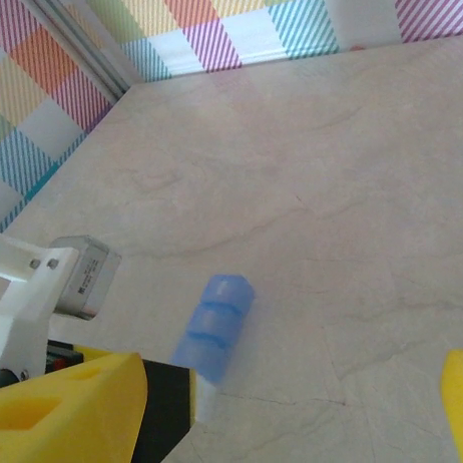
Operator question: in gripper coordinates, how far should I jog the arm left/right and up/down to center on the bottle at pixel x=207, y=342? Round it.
To center the bottle at pixel x=207, y=342 on the tool axis, the gripper moves 6 centimeters left and 15 centimeters down.
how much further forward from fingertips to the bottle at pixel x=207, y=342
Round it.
Along where the gripper points, the separation between its tips and the bottle at pixel x=207, y=342 is 17 centimeters.
